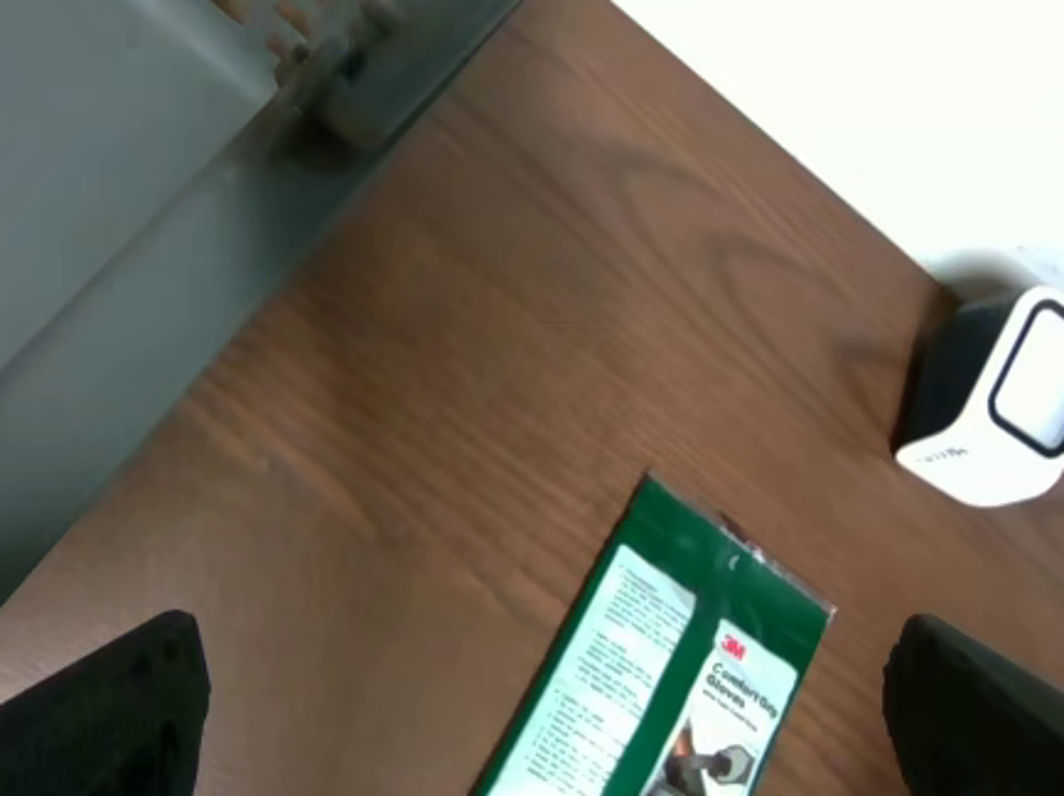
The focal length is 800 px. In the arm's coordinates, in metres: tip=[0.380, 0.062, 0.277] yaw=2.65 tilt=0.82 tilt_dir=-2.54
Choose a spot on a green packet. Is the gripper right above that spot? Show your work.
Green packet: at (662, 691)
Where the gripper would land: (256, 601)
Error right in the picture ≈ 0.197 m
Error up in the picture ≈ -0.044 m
Picture right, in the arm's axes = (cos(yaw), sin(yaw)) = (cos(2.65), sin(2.65)) = (-0.882, 0.472)
Picture up, in the arm's axes = (-sin(yaw), cos(yaw)) = (-0.472, -0.882)
Move = error right · picture right + error up · picture up = 0.197 · (-0.882, 0.472) + (-0.044) · (-0.472, -0.882) = (-0.153, 0.132) m
Target = tip + move = (0.380, 0.062) + (-0.153, 0.132) = (0.227, 0.194) m
Length of the move = √((-0.153)² + 0.132²) = 0.202 m
Lined up (within 0.02 m)? 0.202 ≥ 0.02, so no
